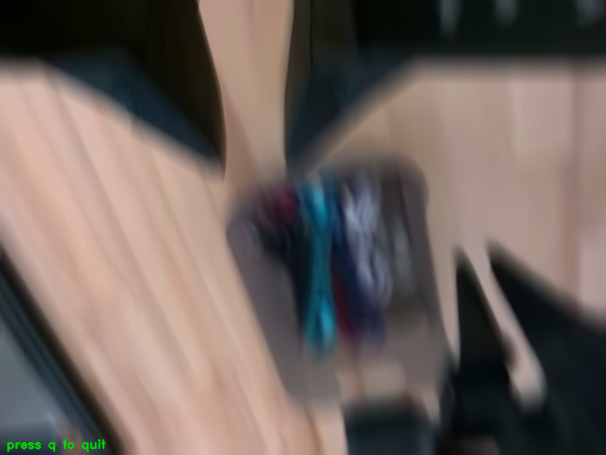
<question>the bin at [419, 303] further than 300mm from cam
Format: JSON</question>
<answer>{"estimate": true}</answer>
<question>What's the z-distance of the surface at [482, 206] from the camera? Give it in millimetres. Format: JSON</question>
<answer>{"estimate_mm": 348}</answer>
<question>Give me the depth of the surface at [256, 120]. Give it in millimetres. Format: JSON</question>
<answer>{"estimate_mm": 328}</answer>
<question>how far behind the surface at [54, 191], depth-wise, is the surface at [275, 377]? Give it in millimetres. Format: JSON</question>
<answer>{"estimate_mm": 76}</answer>
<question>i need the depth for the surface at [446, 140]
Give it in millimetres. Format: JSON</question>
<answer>{"estimate_mm": 327}</answer>
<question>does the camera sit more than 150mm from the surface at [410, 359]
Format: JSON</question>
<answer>{"estimate": true}</answer>
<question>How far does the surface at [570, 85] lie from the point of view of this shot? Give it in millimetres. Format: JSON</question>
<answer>{"estimate_mm": 305}</answer>
